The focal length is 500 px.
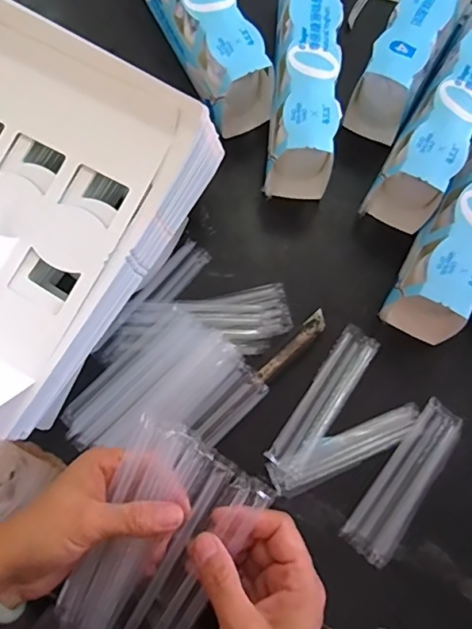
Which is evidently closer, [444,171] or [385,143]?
[444,171]

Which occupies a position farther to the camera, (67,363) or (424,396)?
(424,396)

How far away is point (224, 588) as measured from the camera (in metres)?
0.292

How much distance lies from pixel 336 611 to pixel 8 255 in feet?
1.591

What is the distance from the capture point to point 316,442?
1.574 ft

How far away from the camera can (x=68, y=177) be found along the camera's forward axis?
0.426m

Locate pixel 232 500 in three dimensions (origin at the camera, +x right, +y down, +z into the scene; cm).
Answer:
(-0.3, 11.5, 31.9)

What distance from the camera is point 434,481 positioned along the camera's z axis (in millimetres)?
485

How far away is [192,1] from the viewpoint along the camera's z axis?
0.501 meters

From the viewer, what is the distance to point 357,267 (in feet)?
1.765

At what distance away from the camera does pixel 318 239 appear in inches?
21.74

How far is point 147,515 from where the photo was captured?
31.0 centimetres

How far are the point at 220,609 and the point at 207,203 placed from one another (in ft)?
1.287

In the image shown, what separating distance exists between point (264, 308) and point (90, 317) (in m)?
0.180

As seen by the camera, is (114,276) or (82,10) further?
(82,10)

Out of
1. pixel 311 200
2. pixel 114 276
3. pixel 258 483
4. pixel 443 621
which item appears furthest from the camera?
pixel 311 200

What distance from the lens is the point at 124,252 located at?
1.368 ft

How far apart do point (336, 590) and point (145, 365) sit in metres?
0.325

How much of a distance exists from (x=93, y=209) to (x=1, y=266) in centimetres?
9.0

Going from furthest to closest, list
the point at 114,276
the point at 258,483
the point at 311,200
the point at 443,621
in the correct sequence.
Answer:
1. the point at 311,200
2. the point at 443,621
3. the point at 114,276
4. the point at 258,483

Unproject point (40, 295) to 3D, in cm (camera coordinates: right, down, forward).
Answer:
(-16.4, -1.6, 41.6)

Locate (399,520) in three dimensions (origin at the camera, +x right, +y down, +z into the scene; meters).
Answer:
(0.150, 0.189, 0.474)

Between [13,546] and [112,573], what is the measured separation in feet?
0.217
